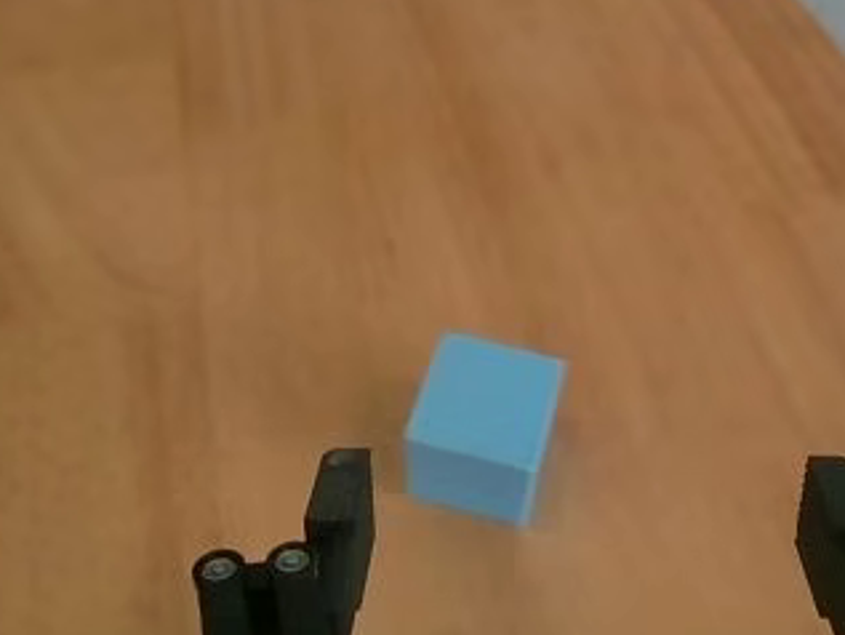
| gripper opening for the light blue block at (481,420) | 3 cm |
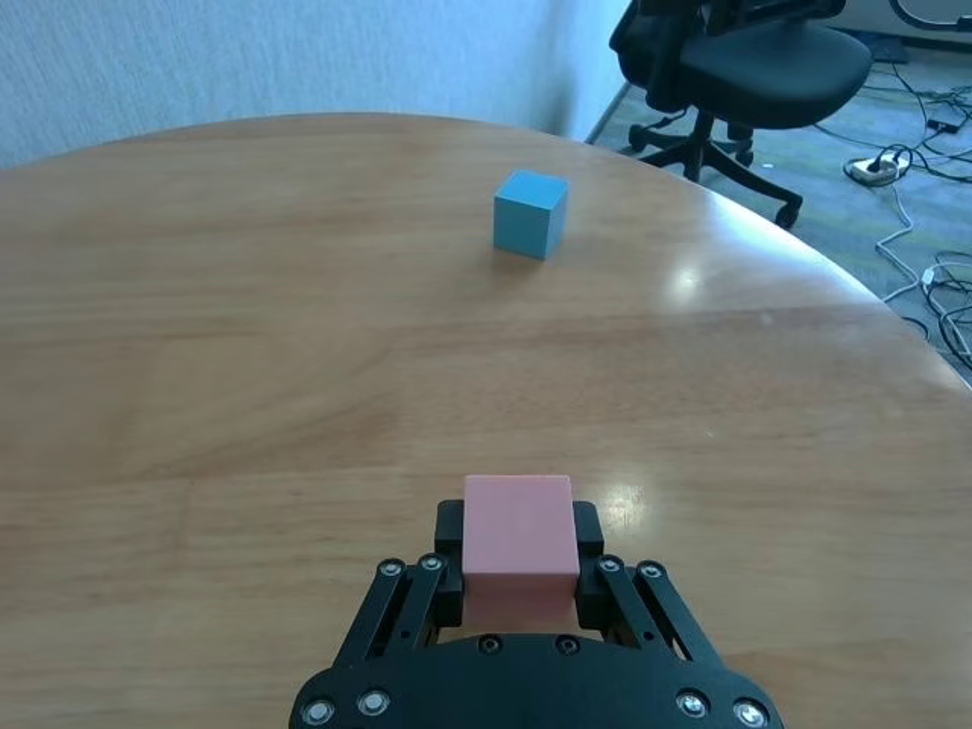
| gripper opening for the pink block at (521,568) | 3 cm |
